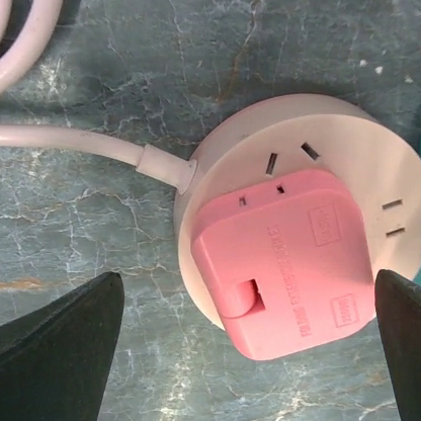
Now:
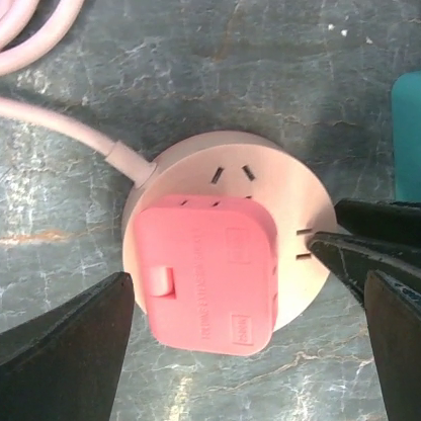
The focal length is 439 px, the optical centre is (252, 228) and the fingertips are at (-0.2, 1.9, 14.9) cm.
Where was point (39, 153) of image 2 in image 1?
[11, 200]
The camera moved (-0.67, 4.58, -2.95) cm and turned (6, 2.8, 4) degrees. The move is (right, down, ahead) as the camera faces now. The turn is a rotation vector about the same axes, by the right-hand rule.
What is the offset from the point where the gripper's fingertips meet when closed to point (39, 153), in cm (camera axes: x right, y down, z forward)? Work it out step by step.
Match in image 1: (11, 200)
Lens distortion: small
Without the rotation = (11, 200) rotated by (-6, -2.8, -4) degrees = (-18, 264)
Shift in y = 264 − 153 = 111 px
Pixels from centre = 264 − 228 = 36 px
Depth = (focal length × move down − pixels from centre × move ahead) ÷ shift = (439 × 4.58 − 36 × (-2.95)) ÷ 111 = (2010.62 − (-106.2)) ÷ 111 = 2116.82 ÷ 111 = 19.1 cm
Right of the camera = (x − centre x) × depth ÷ focal length = (39 − 252) × 19.1 ÷ 439 = -9.3 cm
Down from the camera = (y − centre y) × depth ÷ focal length = (153 − 228) × 19.1 ÷ 439 = -3.3 cm
From the fingertips = (right, down, depth) − fingertips = (-9.3, -3.3, 19.1) − (-0.2, 1.9, 14.9) = (-9.1, -5.2, 4.2) cm
Between the fingers? no
